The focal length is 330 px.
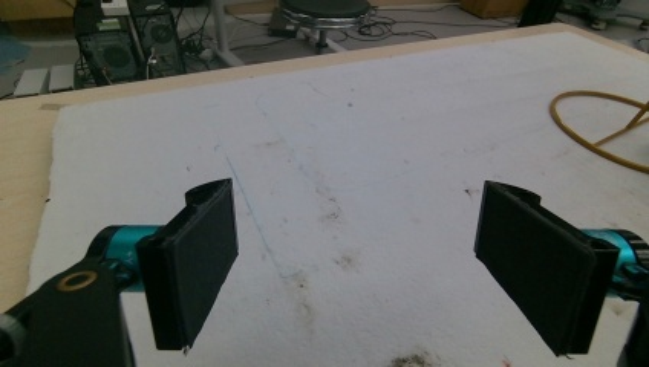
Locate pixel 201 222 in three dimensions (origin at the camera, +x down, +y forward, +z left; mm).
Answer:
(9, 80, 30)

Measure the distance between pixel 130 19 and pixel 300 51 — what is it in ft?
3.168

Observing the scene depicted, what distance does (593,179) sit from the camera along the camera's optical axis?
0.298 metres

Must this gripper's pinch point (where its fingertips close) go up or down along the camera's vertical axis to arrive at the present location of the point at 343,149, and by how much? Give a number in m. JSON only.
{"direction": "up", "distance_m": 0.039}

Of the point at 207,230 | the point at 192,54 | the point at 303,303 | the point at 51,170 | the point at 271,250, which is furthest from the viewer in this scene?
the point at 192,54

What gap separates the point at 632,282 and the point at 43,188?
34.5cm

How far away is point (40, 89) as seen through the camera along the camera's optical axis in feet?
4.076

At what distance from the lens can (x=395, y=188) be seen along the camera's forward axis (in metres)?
0.273

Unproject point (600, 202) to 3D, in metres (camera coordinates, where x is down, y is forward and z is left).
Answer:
(0.016, 0.277, -0.232)

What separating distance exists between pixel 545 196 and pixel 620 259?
242 millimetres

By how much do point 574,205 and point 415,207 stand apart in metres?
0.136

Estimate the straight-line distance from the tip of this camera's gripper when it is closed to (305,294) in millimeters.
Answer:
108

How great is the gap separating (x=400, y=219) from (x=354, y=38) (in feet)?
7.109

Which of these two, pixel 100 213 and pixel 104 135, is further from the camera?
pixel 104 135

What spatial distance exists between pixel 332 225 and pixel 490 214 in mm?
154

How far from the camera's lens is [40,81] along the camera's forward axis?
4.225ft

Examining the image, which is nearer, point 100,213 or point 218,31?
point 100,213

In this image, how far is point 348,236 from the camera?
235mm

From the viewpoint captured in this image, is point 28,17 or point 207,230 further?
point 28,17

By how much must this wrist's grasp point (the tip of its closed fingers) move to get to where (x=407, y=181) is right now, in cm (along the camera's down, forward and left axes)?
(-1.0, 16.7, -6.1)

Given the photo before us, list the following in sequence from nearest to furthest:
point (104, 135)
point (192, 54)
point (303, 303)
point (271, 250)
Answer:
point (303, 303)
point (271, 250)
point (104, 135)
point (192, 54)

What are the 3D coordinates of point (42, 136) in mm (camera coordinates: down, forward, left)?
(-44, 308, 264)

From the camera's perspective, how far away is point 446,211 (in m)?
0.258

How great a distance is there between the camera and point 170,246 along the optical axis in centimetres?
6.7

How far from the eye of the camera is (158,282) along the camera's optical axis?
0.224ft

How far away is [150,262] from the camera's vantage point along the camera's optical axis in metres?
0.067

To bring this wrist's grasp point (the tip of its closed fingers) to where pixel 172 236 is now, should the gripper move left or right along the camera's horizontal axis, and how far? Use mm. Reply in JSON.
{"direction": "left", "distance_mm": 42}
